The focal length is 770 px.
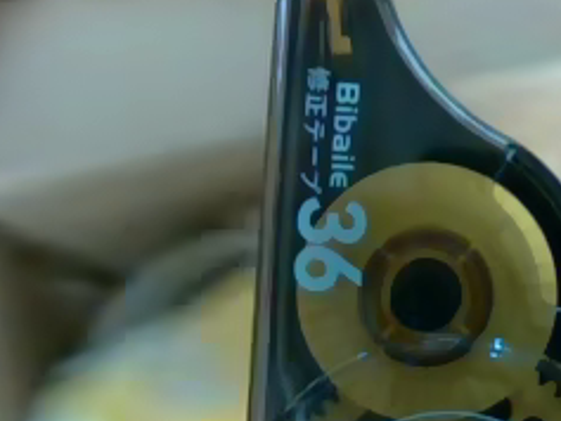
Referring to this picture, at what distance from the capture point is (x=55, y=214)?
0.189m

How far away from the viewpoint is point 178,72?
0.650 feet

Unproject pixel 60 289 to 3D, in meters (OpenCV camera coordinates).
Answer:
(-0.056, 0.021, 0.215)

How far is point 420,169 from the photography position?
8.2cm

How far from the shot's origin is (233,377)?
16.5cm

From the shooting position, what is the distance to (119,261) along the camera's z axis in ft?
0.715

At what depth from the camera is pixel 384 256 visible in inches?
3.18

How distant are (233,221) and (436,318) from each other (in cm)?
13.2

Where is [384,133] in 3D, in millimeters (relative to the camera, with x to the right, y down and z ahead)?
(11, -8, 84)

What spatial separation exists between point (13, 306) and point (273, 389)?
5.32 inches

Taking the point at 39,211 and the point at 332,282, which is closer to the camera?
the point at 332,282

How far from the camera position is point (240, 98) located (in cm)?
18.4

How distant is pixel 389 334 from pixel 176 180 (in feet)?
0.379

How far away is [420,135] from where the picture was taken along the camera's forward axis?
0.272ft

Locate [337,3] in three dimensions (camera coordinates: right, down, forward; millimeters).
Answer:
(7, -23, 87)

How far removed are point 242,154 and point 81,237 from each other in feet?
0.163

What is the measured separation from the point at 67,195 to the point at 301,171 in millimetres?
108

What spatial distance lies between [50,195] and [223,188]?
0.038m

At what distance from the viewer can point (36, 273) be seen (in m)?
0.210
